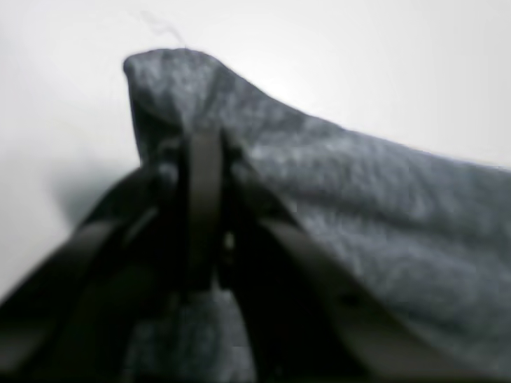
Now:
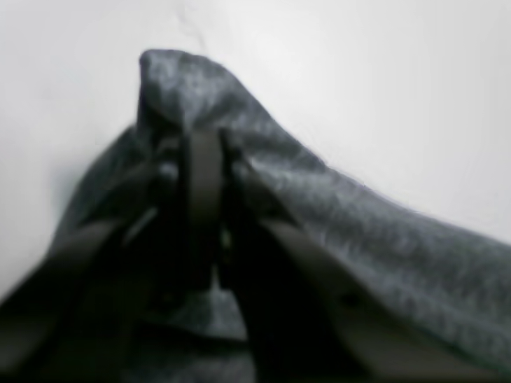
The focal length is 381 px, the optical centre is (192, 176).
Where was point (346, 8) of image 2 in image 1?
[356, 114]
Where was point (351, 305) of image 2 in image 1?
on the gripper
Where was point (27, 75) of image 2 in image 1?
[13, 229]
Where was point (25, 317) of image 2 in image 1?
on the gripper
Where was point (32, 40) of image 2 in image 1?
[18, 190]
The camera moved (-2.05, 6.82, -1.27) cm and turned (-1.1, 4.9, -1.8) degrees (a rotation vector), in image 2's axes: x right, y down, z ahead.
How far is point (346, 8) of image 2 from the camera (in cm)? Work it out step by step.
In image 1: (356, 114)
Lens distortion: small
With the camera's turn undone = (356, 114) rotated by (1.1, -4.9, 1.8) degrees = (321, 113)
Disparity in y = 113 - 8 = 105 px
Pixels from centre = 113 - 176 = -63 px
Depth = (focal length × move down - pixels from centre × move ahead) / disparity = (381 × 6.82 - (-63) × (-1.27)) / 105 = (2598.42 - 80.01) / 105 = 2518.41 / 105 = 24.0 cm
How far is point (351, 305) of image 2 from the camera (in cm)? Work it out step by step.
In image 1: it moves with the camera, so can't triangulate
Depth by eye ≈ 6.2 cm
